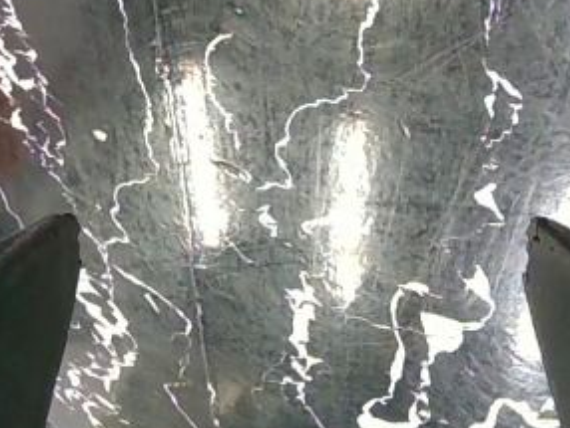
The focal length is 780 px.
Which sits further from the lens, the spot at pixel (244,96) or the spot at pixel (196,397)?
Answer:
the spot at pixel (196,397)
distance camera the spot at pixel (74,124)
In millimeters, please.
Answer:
250 mm
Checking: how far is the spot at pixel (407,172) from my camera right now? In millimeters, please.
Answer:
197 mm
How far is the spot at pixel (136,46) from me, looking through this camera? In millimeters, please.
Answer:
210 mm
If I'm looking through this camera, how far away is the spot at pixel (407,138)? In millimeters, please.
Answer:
188 mm
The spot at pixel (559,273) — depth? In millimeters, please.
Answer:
130 mm
